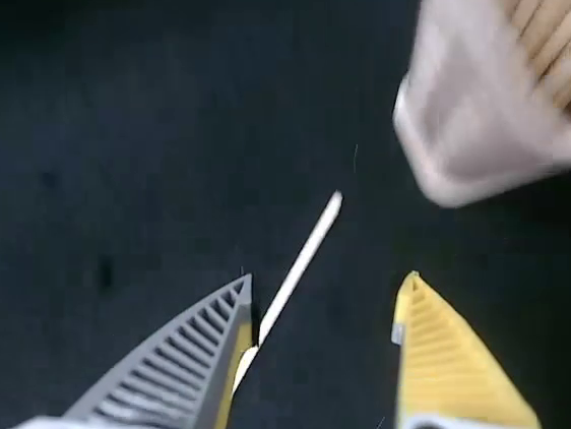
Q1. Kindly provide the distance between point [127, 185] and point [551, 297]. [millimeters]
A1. 256

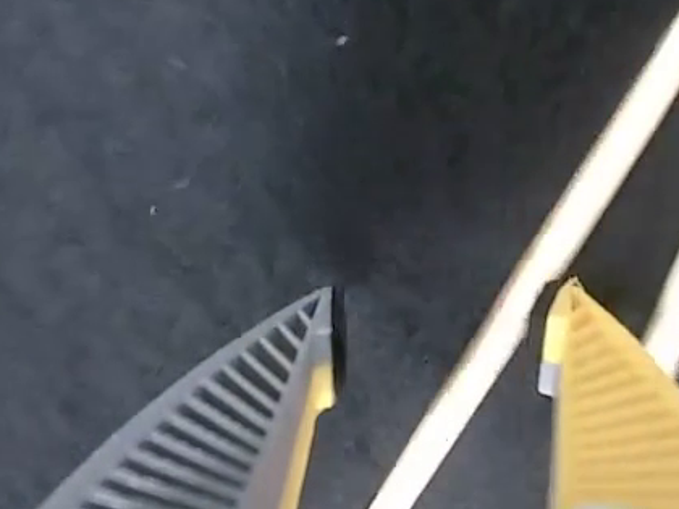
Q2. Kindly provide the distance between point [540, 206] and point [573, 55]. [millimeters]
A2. 29

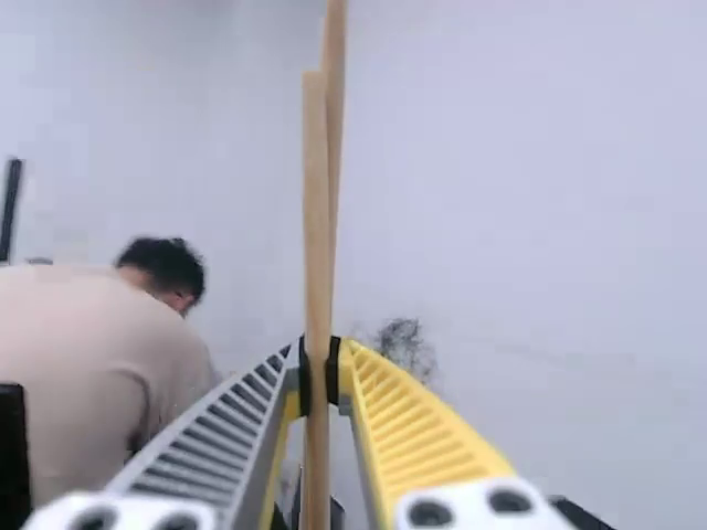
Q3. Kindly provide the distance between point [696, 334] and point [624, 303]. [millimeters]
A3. 96

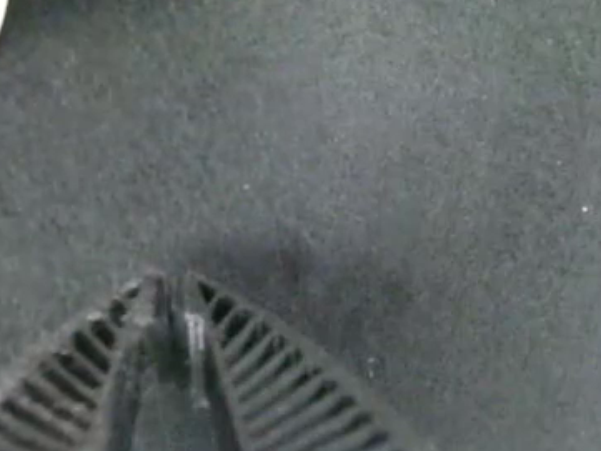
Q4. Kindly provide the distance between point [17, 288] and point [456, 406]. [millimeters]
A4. 89

